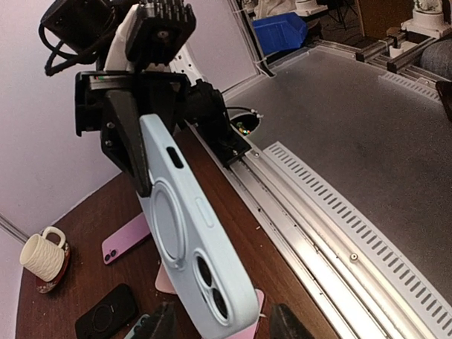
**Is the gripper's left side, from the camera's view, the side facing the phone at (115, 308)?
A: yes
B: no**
A

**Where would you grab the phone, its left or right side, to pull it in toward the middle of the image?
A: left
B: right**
B

